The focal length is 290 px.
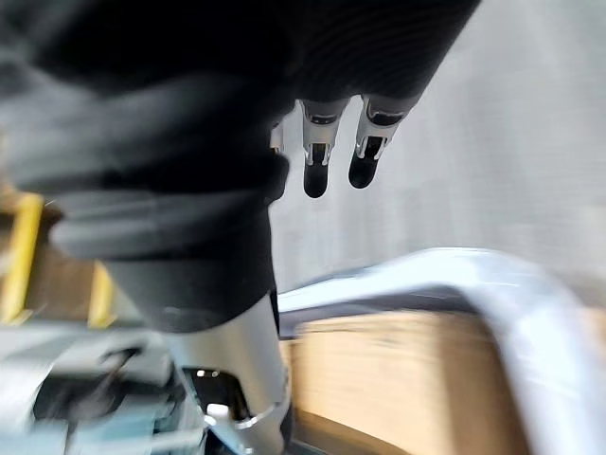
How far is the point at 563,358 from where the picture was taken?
0.174m

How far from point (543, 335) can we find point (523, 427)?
3.04 inches

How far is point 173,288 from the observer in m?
0.069

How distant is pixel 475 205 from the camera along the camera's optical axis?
0.575 meters

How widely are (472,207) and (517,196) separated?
75 millimetres

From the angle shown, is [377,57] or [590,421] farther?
[590,421]

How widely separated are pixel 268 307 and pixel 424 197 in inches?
26.04

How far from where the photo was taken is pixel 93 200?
0.059 metres

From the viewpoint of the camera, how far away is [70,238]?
64 mm

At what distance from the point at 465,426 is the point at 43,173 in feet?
0.838

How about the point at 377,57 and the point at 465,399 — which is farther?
the point at 465,399

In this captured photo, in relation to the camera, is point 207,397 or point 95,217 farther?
point 207,397

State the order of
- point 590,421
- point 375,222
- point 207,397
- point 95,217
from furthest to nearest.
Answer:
point 375,222 > point 590,421 > point 207,397 > point 95,217

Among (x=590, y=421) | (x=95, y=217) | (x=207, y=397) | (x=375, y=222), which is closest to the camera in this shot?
(x=95, y=217)

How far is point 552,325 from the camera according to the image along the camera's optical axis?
18.3 cm

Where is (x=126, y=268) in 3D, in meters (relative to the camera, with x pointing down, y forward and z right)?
(0.007, 0.067, -0.039)

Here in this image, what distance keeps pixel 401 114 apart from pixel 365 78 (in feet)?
0.163

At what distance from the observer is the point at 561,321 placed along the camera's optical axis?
7.18 inches

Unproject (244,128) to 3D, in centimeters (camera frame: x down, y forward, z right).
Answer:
(-2.1, 5.7, -1.0)

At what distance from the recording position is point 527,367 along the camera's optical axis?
0.610 ft

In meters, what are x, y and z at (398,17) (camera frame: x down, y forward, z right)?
(-0.047, 0.062, 0.023)

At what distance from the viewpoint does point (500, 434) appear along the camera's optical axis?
0.201 m

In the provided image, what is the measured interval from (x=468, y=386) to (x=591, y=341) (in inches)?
3.09
